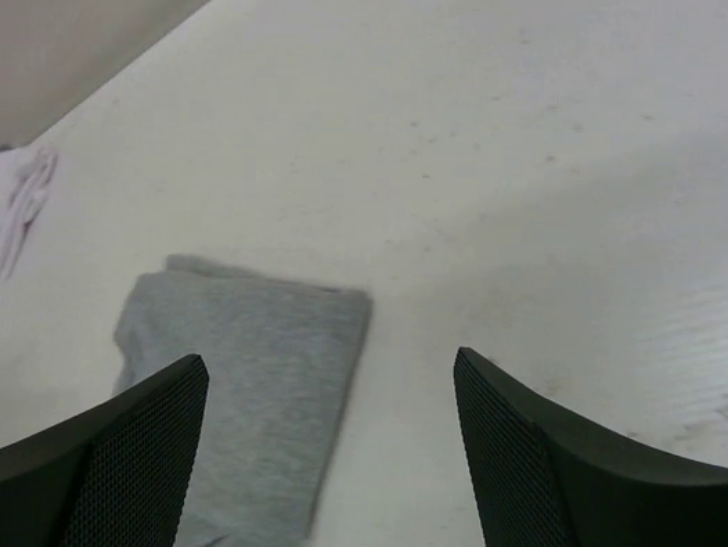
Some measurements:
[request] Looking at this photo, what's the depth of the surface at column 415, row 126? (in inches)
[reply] 13.3
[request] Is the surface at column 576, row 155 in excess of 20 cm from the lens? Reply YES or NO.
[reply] YES
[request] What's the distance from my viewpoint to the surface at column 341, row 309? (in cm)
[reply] 30.6
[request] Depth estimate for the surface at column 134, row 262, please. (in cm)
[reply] 48.4
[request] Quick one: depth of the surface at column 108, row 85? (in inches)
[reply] 25.8
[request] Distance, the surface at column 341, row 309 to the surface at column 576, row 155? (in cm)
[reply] 14.5
